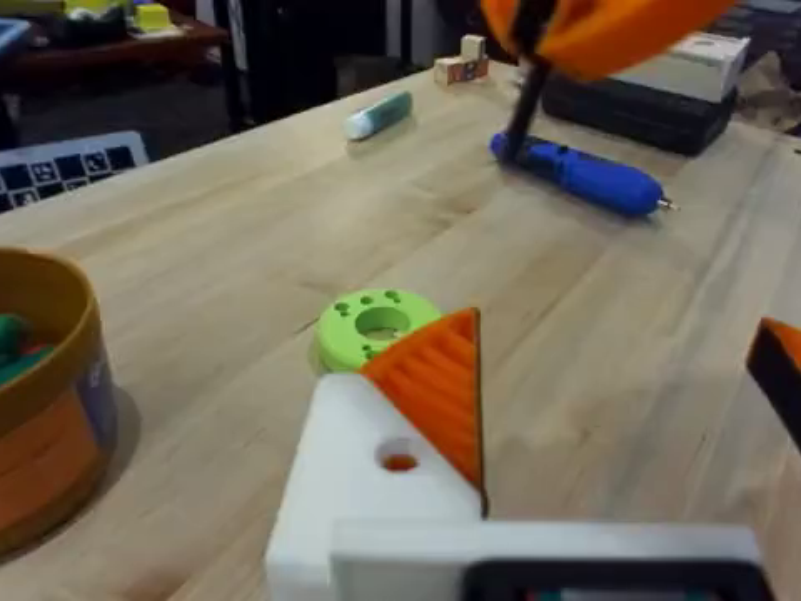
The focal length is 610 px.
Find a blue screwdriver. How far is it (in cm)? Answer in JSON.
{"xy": [604, 182], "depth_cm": 61.5}
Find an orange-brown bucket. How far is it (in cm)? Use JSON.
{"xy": [30, 434], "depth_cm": 26.0}
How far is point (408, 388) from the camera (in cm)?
15.7
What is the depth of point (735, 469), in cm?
37.0
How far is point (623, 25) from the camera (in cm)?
10.9
